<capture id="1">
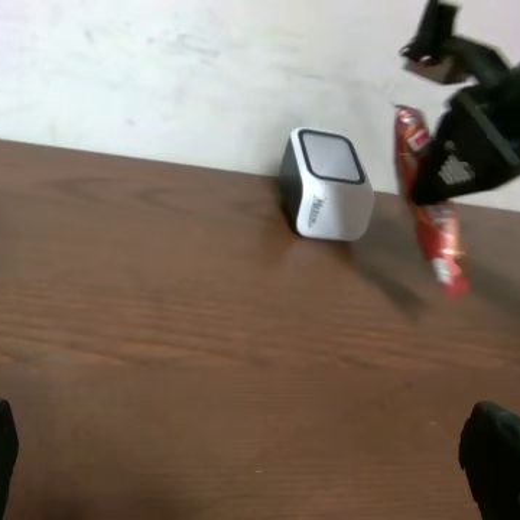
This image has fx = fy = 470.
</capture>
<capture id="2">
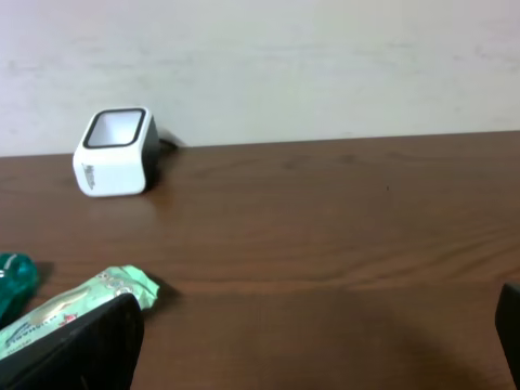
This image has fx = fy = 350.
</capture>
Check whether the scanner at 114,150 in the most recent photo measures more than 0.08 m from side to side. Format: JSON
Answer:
{"estimate": true}
